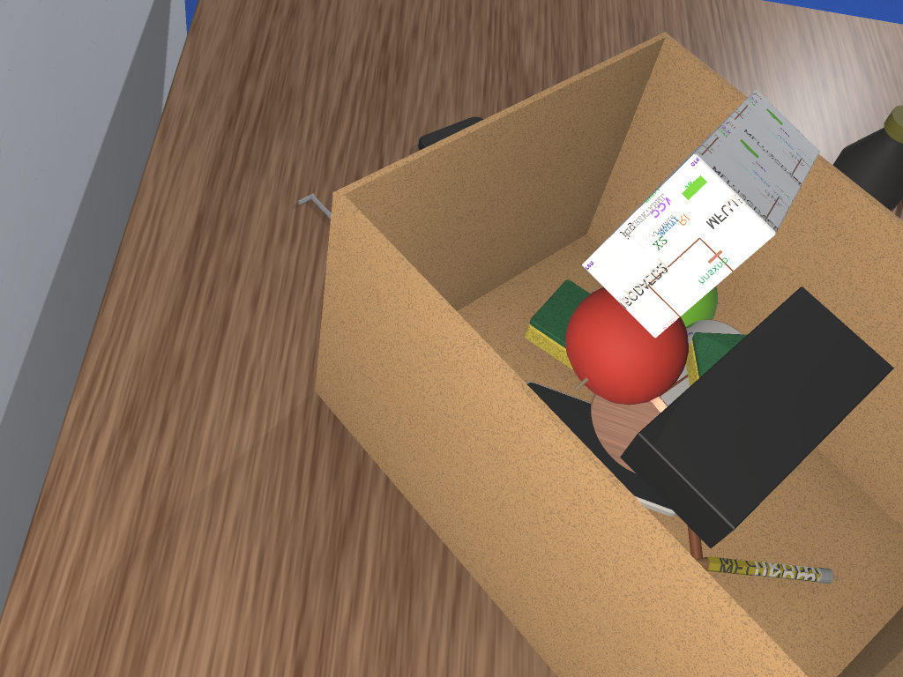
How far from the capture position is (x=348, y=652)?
2.183ft

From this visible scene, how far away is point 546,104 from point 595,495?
0.944 ft

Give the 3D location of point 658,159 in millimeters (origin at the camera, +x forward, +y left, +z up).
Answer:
(801, -163, 141)

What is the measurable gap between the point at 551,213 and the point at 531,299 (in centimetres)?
7.7

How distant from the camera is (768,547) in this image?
0.756 metres

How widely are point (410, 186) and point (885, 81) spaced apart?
71.8 centimetres

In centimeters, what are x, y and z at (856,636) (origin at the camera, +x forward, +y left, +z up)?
(72.6, -28.9, -21.3)

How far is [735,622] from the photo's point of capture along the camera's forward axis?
1.602 feet

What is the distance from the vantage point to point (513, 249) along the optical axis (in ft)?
2.714

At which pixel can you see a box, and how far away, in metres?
(705, 216), 0.537 metres

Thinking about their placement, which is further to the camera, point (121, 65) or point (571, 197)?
point (121, 65)

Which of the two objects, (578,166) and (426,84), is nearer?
(578,166)

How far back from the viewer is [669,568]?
0.510m

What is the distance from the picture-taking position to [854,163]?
81.8cm

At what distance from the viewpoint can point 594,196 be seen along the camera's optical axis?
0.862m

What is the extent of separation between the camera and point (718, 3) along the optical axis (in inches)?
45.57

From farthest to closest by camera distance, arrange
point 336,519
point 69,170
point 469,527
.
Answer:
point 69,170
point 336,519
point 469,527

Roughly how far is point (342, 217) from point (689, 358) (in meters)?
0.246
